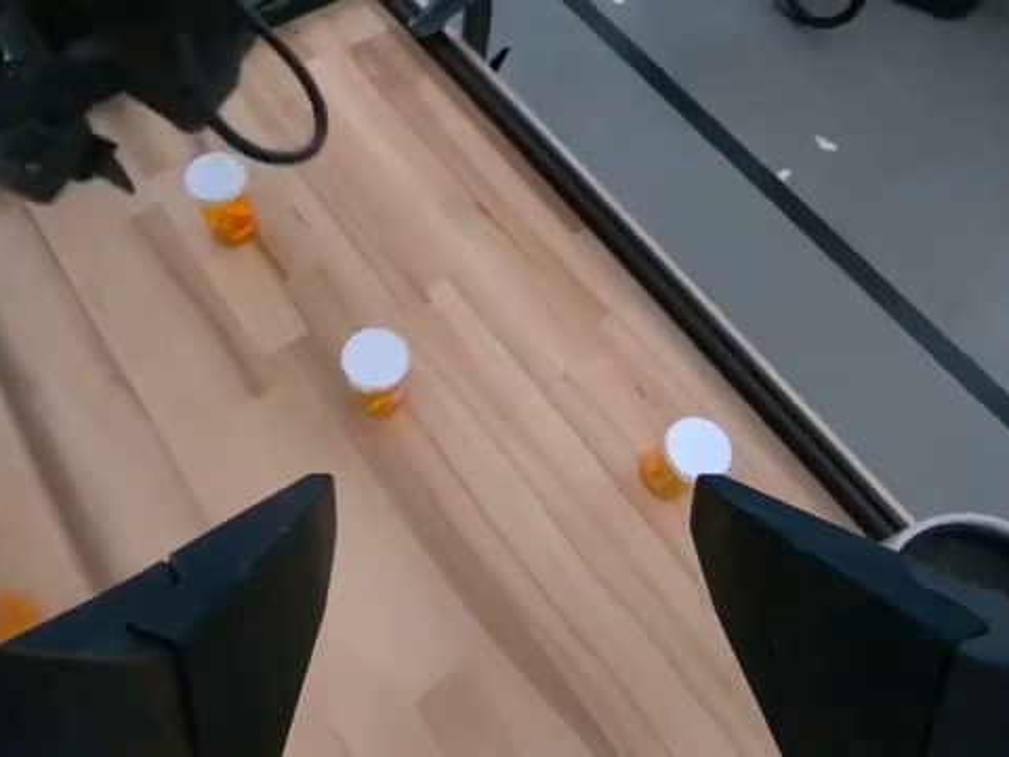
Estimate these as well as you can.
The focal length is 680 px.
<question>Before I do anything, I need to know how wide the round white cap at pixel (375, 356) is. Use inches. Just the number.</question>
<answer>1.8</answer>
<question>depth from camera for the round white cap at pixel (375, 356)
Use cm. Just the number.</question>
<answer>46.5</answer>
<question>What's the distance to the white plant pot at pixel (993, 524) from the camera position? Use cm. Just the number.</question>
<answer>37.3</answer>
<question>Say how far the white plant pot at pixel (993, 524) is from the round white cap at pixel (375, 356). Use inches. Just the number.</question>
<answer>14.8</answer>
